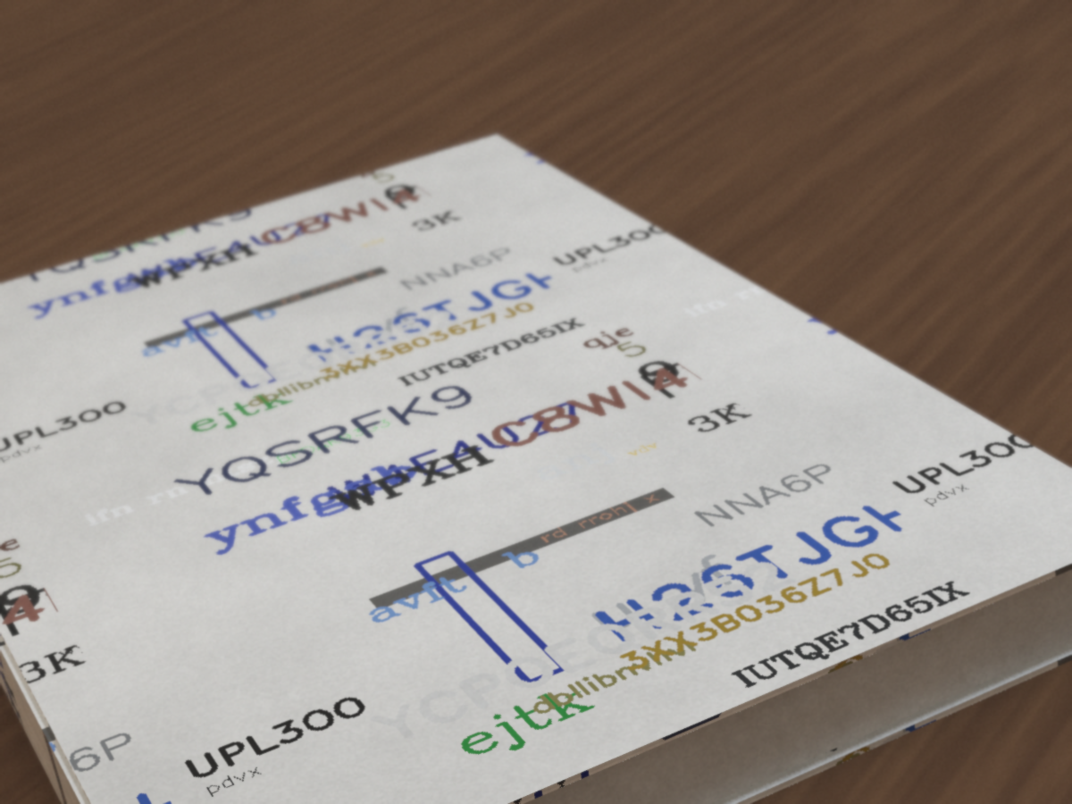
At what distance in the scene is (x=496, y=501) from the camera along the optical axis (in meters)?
0.322

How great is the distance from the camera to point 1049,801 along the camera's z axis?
0.267 m

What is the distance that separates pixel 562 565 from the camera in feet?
0.993

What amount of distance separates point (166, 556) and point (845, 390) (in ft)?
0.365

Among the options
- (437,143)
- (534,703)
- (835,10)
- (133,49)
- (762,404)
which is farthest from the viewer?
(133,49)

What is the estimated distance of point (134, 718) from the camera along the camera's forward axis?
0.283m

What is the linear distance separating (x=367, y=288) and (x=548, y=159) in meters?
0.107

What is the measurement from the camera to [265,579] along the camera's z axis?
31.1 cm

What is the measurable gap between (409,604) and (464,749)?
0.037 metres

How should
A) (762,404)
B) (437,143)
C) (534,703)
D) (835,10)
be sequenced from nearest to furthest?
(534,703), (762,404), (437,143), (835,10)

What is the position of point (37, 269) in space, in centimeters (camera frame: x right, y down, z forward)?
(-11.4, -3.0, 47.7)

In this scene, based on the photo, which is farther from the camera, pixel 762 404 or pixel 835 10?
pixel 835 10

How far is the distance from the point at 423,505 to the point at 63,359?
10.1 centimetres

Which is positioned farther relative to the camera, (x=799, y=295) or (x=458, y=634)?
(x=799, y=295)

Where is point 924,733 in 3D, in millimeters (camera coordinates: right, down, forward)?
(52, 45, 282)

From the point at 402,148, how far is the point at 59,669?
244 millimetres

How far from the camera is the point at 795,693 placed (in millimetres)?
274

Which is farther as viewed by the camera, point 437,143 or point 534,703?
point 437,143

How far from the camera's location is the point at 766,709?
27.2cm

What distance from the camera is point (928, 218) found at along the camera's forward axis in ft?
1.427

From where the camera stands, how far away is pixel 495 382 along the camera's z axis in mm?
358

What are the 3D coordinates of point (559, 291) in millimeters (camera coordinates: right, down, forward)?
(4, -21, 388)

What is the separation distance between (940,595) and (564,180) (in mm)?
179
